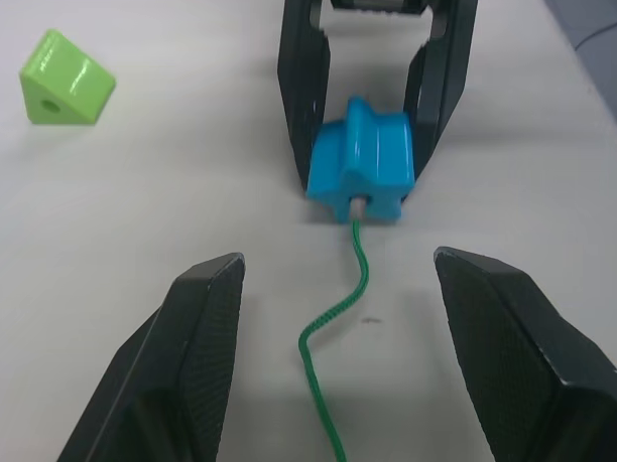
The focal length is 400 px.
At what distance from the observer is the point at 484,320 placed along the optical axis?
73mm

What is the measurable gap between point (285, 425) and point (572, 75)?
7.12 inches

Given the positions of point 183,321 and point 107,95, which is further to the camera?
point 107,95

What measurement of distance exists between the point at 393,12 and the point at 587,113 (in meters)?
0.09

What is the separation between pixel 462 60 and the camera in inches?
4.83

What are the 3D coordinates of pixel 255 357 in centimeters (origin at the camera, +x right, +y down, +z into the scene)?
(-1.5, 3.6, 11.2)

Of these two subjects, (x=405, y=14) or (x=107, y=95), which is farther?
(x=107, y=95)

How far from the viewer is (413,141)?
126 millimetres

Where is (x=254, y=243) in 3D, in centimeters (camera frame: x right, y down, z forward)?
(-1.8, 0.4, 13.5)

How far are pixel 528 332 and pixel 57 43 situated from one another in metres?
0.20

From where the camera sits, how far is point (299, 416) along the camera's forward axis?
4.06 inches

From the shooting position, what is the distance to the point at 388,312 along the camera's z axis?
0.12 meters

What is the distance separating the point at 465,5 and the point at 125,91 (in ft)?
0.51

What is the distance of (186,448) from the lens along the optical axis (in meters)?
0.06

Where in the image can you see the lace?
(304, 341)

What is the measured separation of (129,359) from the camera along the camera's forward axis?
62 millimetres

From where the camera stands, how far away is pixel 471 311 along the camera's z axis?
0.08 m

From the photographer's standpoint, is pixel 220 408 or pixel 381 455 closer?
pixel 220 408
